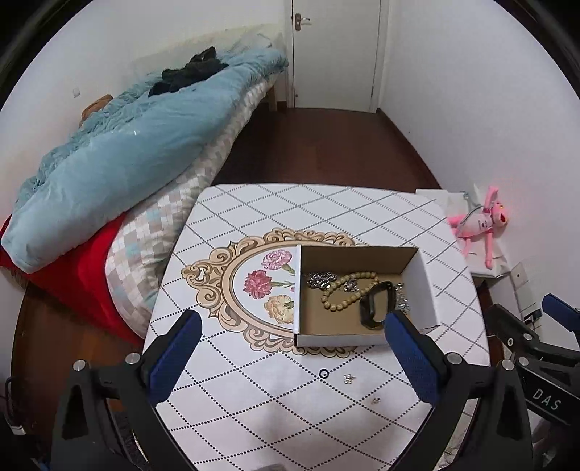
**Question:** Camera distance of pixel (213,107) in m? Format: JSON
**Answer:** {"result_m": 0.546}

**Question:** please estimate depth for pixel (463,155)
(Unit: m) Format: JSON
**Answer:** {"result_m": 0.801}

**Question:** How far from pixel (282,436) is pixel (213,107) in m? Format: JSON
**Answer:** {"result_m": 0.775}

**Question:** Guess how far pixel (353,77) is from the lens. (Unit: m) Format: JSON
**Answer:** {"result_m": 1.622}

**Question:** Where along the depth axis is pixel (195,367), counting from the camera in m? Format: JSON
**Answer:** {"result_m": 0.253}

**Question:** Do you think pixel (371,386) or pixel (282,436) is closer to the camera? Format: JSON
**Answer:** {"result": "pixel (282,436)"}

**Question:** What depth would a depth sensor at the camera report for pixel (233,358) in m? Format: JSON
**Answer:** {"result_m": 0.264}

